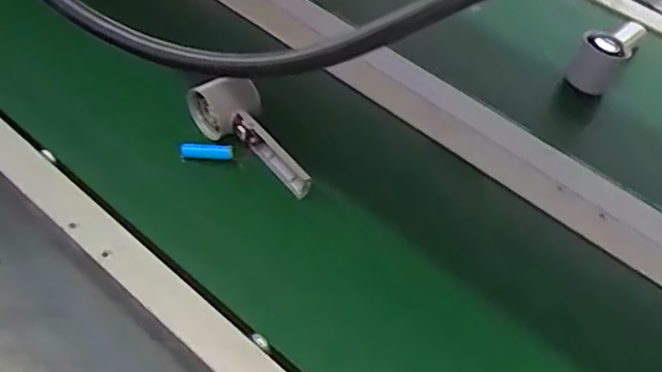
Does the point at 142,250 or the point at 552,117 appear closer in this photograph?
the point at 142,250

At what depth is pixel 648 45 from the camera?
0.819m

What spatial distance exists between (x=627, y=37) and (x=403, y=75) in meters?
0.315

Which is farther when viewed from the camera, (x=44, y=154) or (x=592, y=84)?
(x=592, y=84)

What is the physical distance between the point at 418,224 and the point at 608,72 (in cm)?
31.8

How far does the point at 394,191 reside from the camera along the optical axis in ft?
2.108

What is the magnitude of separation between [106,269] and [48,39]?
0.883 feet

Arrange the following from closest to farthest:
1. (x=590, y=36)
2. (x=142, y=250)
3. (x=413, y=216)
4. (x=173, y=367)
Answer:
(x=173, y=367), (x=142, y=250), (x=413, y=216), (x=590, y=36)

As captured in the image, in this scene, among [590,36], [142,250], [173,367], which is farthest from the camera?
[590,36]

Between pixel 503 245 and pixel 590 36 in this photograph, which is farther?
pixel 590 36

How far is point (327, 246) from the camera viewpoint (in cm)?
63.7

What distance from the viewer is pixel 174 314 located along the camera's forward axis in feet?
1.801

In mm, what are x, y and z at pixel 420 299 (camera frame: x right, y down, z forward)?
(89, 112, 638)

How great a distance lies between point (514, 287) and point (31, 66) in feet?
1.836

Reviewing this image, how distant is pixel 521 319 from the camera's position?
0.630 metres

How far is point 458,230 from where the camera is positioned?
0.638 m

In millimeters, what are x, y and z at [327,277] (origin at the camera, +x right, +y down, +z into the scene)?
(-4, 91, 641)

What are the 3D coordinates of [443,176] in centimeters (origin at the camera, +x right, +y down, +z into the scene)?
(11.4, -1.0, 65.6)

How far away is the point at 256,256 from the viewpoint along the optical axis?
640 millimetres

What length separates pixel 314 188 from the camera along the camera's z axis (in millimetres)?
637

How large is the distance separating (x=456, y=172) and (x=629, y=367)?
25.1cm

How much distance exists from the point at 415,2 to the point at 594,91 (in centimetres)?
34.8

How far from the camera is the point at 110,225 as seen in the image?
1.943 ft
